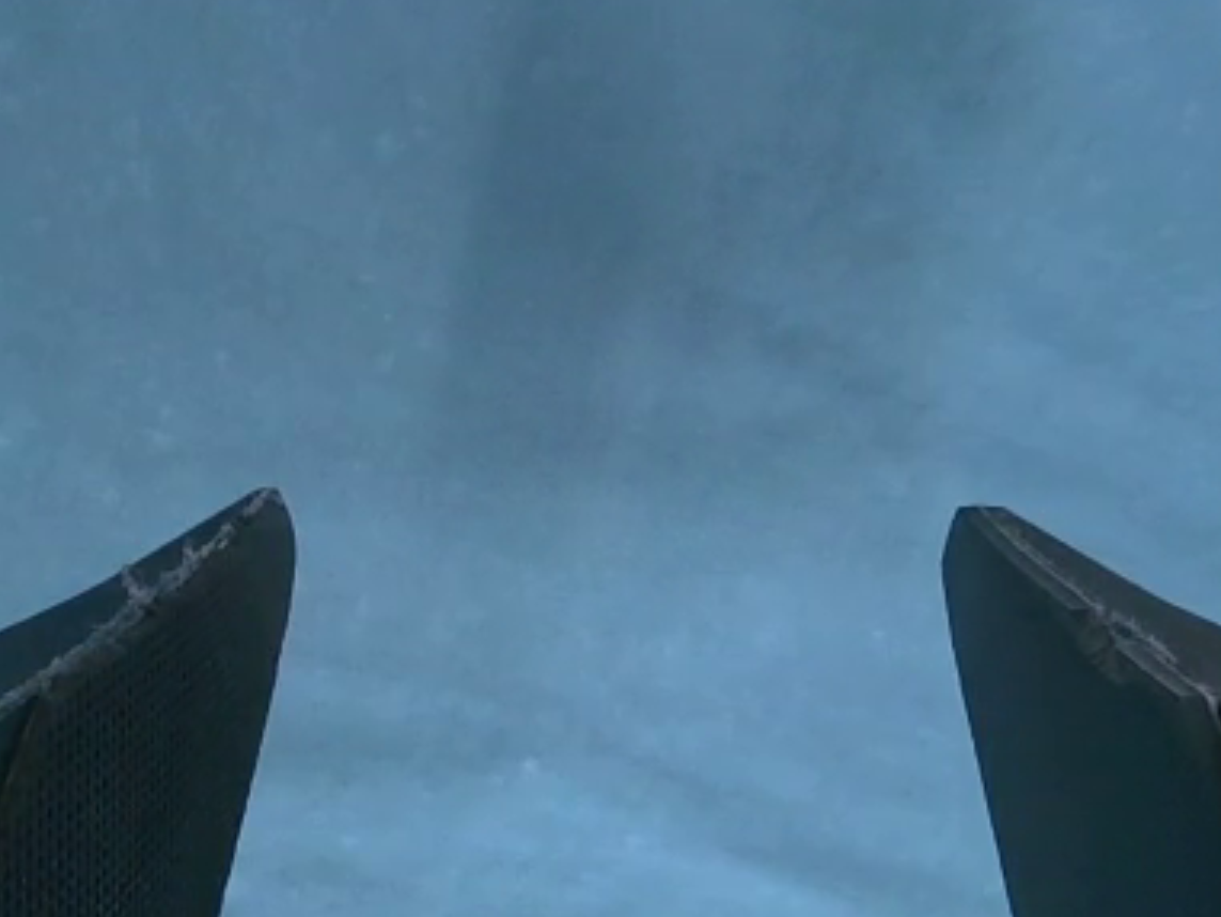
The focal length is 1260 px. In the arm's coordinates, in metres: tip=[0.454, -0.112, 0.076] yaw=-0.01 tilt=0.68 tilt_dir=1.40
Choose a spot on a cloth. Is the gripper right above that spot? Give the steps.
Cloth: pixel (648, 100)
Where the gripper would land: (586, 413)
Error right in the image ≈ 0.010 m
Error up in the image ≈ 0.049 m
Image right, in the arm's axes = (cos(yaw), sin(yaw)) = (cos(-0.01), sin(-0.01)) = (1.000, -0.010)
Image up, in the arm's axes = (-sin(yaw), cos(yaw)) = (0.010, 1.000)
Move = error right × image right + error up × image up = 0.010 × (1.000, -0.010) + 0.049 × (0.010, 1.000) = (0.010, 0.049) m
New position = tip + move = (0.454, -0.112) + (0.010, 0.049) = (0.464, -0.063) m
Distance to move = √(0.010² + 0.049²) = 0.050 m
Lined up (within 0.02 m)? 0.050 ≥ 0.02, so no
